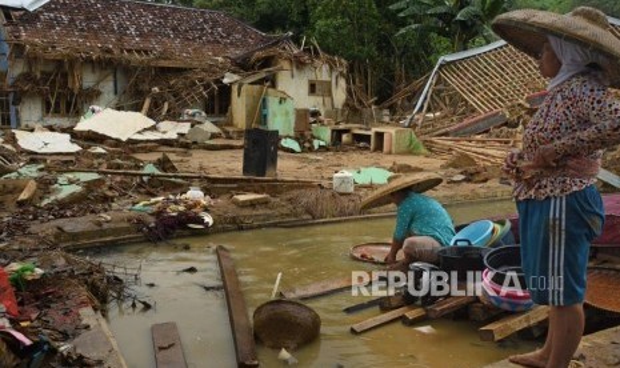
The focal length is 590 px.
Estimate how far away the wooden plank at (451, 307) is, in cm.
464.1
